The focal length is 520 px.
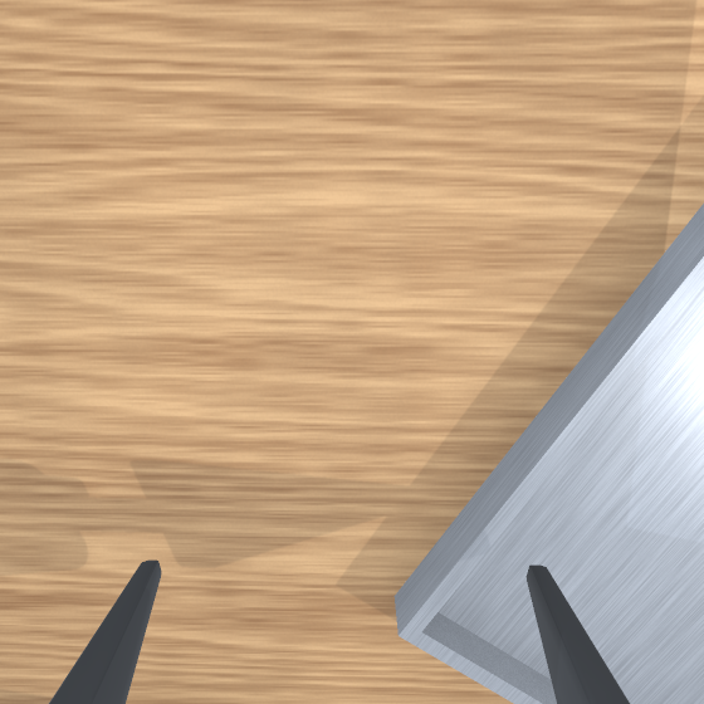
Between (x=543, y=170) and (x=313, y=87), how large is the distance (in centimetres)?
6.4

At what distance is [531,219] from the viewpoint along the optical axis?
0.140 meters

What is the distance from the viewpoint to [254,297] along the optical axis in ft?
0.476

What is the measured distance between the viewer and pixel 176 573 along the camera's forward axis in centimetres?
16.5

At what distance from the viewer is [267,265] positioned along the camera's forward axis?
143mm

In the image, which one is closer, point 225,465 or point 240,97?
point 240,97

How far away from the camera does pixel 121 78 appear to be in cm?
13.3

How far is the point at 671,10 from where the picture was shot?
0.421ft

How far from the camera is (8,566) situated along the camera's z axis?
0.165m

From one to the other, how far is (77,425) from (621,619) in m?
0.177

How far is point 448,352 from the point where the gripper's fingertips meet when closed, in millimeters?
64

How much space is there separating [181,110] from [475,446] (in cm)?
12.3

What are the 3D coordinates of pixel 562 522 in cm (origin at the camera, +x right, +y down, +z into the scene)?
(6.3, 5.1, 15.6)

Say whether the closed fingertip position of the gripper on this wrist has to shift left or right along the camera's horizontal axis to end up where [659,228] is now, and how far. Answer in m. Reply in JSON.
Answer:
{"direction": "right", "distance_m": 0.084}

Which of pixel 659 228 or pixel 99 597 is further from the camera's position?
pixel 99 597

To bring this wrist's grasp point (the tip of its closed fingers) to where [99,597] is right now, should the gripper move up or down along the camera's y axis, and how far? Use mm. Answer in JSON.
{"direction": "down", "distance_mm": 24}

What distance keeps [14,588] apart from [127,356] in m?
0.088

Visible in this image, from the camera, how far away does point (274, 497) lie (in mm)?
158

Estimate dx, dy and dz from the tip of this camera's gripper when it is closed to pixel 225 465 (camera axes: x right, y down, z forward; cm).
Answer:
(-3.6, -2.1, 2.4)

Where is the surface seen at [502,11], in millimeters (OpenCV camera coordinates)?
(37, -84, 129)

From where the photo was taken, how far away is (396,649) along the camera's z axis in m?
0.170

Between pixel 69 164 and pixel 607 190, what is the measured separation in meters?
0.143

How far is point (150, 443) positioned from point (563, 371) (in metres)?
0.123

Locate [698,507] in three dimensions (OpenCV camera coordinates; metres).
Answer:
(0.103, 0.046, 0.154)

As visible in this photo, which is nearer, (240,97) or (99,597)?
(240,97)
